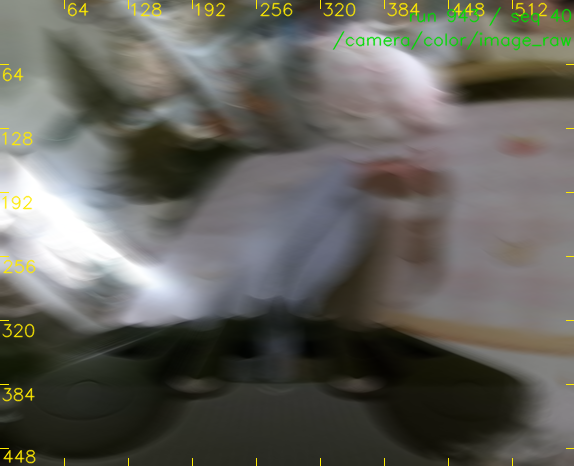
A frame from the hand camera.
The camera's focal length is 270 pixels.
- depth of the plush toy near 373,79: 0.293 m
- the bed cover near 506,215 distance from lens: 0.176 m
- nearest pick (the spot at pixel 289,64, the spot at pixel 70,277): the spot at pixel 289,64
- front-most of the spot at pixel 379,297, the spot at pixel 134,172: the spot at pixel 379,297
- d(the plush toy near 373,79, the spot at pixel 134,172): 0.735 m
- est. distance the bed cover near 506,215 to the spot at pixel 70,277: 3.188 m
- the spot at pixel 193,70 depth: 0.534 m
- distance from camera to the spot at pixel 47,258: 1.999 m
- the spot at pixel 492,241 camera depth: 0.173 m
